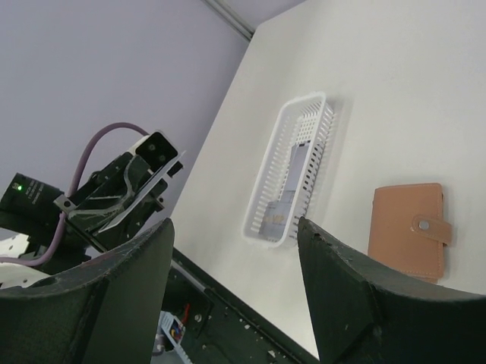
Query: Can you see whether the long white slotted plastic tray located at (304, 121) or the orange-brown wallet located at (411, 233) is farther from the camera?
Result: the long white slotted plastic tray
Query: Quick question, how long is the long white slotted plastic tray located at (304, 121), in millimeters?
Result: 270 millimeters
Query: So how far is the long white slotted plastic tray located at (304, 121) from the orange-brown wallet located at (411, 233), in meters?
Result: 0.297 meters
